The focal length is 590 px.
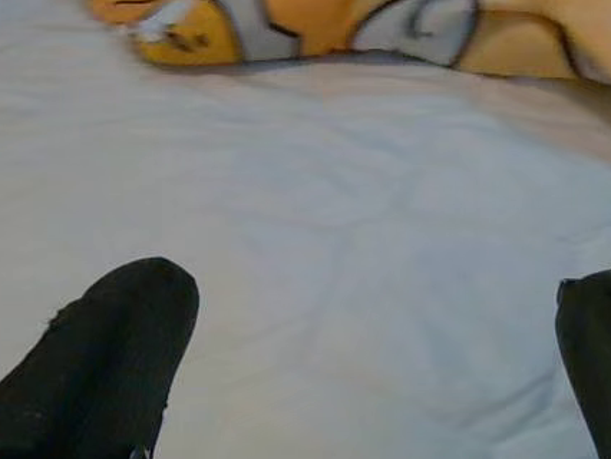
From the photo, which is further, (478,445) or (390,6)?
(390,6)

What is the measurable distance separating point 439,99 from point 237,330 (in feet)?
0.694

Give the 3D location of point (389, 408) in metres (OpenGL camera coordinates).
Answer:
(0.036, -0.076, -0.245)

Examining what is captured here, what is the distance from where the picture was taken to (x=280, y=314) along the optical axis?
283 mm

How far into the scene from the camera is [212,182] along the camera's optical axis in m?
0.367

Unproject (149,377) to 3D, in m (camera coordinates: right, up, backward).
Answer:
(-0.022, -0.021, -0.082)

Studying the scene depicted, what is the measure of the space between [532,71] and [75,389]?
380 millimetres

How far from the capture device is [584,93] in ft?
1.215

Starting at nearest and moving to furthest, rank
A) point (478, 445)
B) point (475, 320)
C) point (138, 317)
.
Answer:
point (138, 317)
point (478, 445)
point (475, 320)

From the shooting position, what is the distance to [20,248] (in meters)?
0.352

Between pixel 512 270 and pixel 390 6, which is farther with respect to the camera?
pixel 390 6

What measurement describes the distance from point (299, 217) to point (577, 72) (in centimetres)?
19.6

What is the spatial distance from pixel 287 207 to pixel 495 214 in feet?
0.379

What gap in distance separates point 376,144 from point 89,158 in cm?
19.8

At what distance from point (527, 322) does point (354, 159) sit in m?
0.146

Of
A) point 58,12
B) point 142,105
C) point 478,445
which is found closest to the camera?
point 478,445

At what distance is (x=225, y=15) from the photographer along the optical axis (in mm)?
449

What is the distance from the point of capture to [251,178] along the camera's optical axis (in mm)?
364

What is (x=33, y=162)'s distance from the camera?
1.380 ft

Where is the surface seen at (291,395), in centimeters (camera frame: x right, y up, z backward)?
(-0.6, -7.2, -25.2)

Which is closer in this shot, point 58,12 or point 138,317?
point 138,317

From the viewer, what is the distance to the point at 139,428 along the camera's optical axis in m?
0.078

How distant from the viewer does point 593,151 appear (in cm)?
33.3
